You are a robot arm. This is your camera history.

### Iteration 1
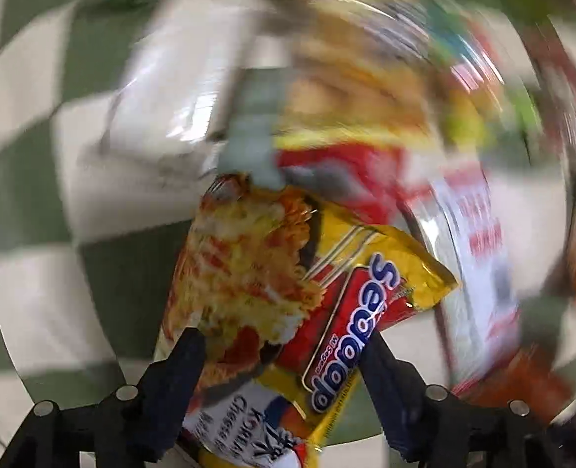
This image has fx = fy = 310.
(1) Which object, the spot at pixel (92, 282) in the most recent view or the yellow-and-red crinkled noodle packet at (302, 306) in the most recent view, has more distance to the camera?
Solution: spot at pixel (92, 282) in the most recent view
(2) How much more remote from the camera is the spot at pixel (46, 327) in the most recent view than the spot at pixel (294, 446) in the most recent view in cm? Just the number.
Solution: 4.3

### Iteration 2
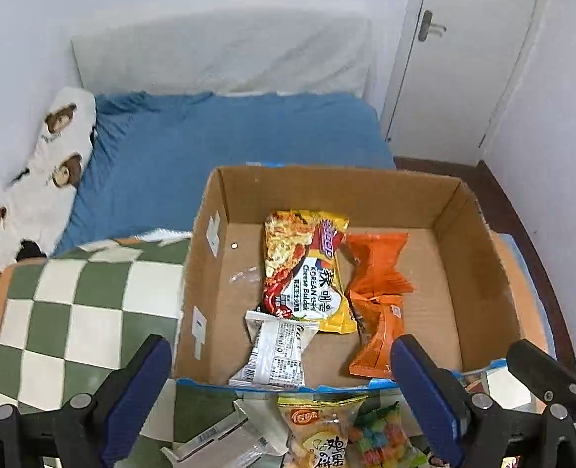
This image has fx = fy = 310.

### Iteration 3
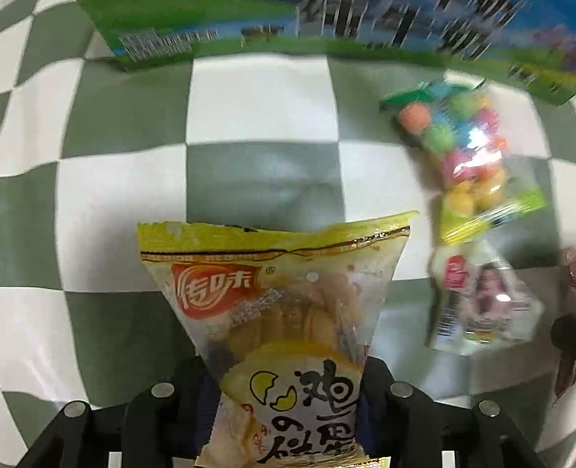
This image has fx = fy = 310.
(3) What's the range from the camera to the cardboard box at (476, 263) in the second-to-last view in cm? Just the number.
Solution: 33.0
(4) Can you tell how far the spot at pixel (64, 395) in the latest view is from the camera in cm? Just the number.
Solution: 13.0

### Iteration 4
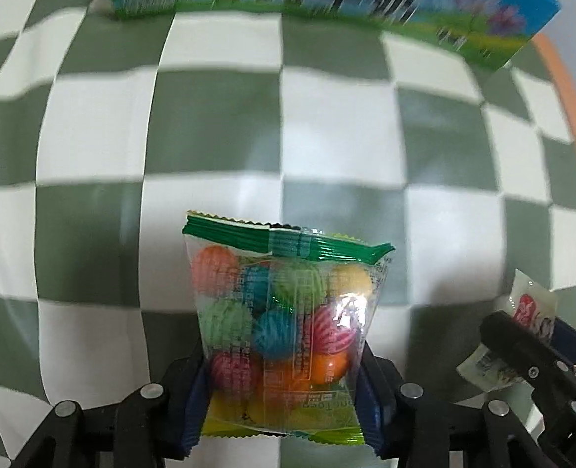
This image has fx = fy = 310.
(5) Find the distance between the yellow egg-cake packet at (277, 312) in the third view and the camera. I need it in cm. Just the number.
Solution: 8.1
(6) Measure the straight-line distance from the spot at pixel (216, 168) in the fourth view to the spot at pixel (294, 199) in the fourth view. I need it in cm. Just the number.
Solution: 4.5
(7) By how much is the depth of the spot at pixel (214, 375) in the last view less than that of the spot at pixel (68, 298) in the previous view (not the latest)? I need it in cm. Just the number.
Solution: 4.5
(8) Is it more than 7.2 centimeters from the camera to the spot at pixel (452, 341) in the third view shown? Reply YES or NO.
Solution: YES
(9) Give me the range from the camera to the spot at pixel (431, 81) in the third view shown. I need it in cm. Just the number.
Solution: 15.9
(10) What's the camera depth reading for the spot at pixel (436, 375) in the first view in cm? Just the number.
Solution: 15.4
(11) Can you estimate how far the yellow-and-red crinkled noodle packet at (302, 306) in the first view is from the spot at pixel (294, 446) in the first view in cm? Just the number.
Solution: 5.4
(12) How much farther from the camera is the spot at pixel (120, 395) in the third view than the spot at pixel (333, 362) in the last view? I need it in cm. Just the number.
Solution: 4.5
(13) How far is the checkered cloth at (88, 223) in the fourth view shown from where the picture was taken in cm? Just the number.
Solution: 14.3
